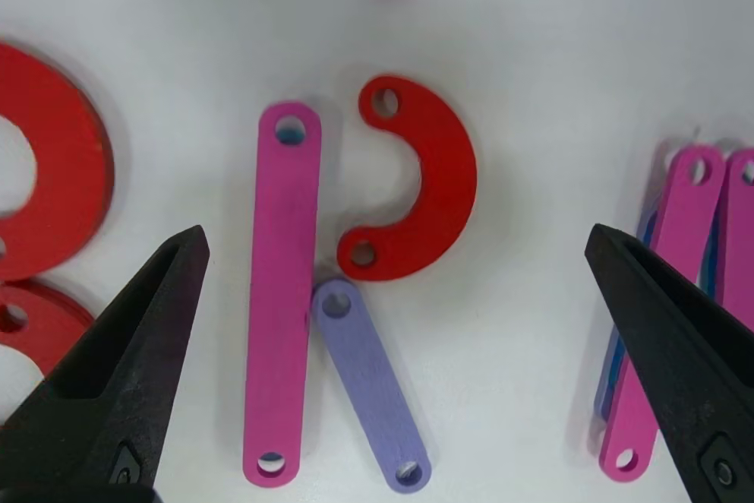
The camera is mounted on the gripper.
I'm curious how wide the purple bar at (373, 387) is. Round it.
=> 2 cm.
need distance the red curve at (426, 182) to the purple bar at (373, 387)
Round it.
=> 7 cm.
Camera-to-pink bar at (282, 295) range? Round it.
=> 16 cm.
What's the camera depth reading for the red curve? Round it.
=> 17 cm.
